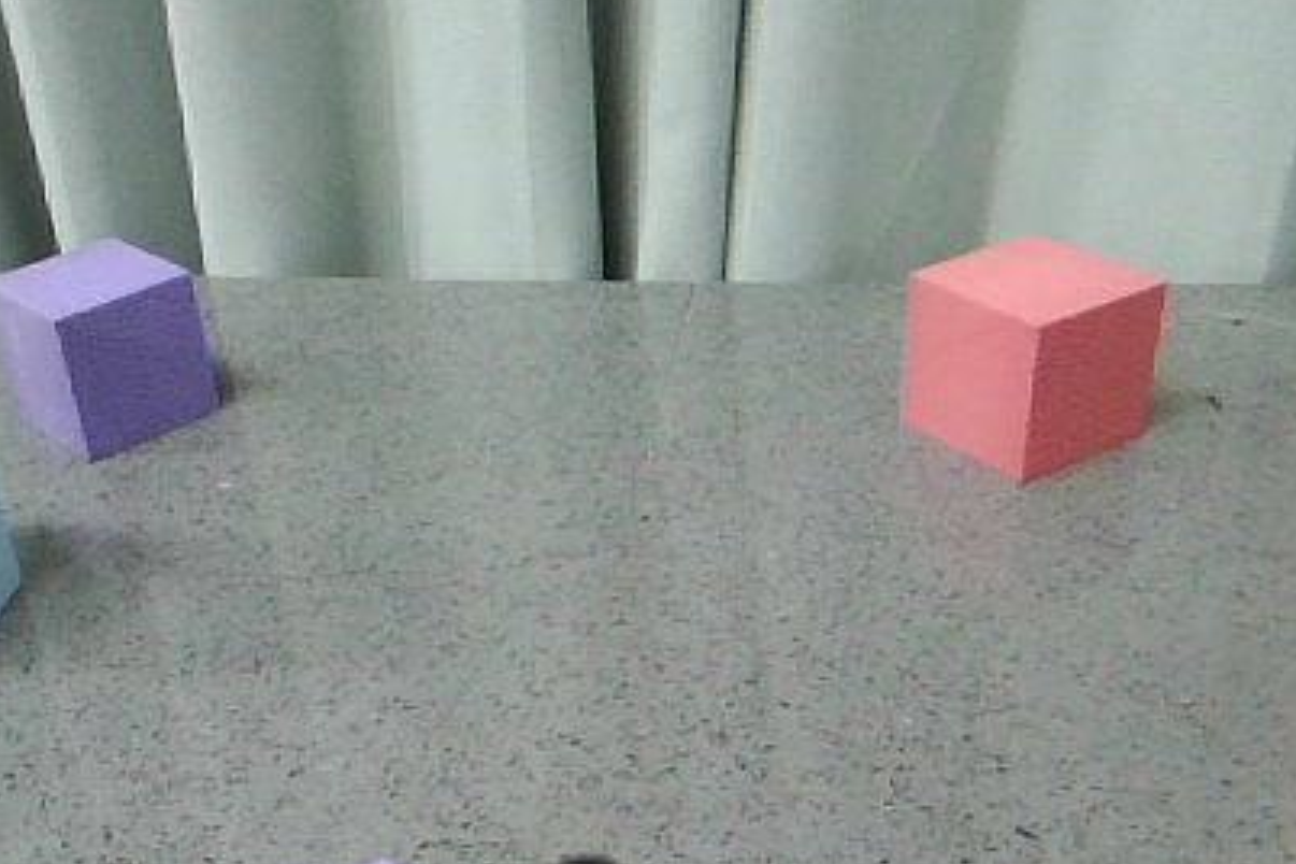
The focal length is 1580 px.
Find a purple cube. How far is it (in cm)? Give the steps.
Pixel: (95, 327)
Edges: (74, 252), (137, 442)
Span in the image = √((137 − 74)² + (442 − 252)²) = 200 px
True span ≈ 7.9 cm
Distance = focal length × true span / span in the image = 1580 × 7.9 / 200 = 62.4 cm
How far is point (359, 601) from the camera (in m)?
0.52
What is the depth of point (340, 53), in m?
0.74
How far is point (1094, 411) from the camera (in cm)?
55.5
